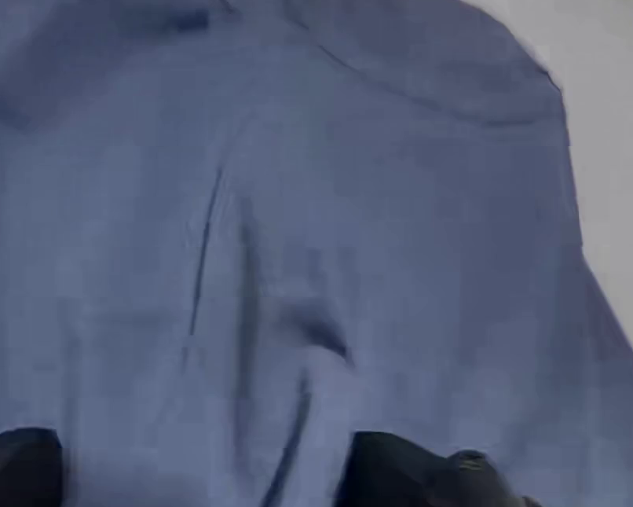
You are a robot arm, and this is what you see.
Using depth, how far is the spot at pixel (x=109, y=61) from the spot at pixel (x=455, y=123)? It's about 185 millimetres.
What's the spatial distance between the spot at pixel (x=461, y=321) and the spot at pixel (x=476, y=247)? Around 36 millimetres.
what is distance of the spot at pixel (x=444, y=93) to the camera Close to 234 millimetres.
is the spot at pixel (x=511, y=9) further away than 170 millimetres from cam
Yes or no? yes
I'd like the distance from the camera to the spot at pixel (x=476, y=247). I'd say 189 millimetres.
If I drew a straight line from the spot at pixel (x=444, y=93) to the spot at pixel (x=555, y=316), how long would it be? About 129 millimetres, straight-line.
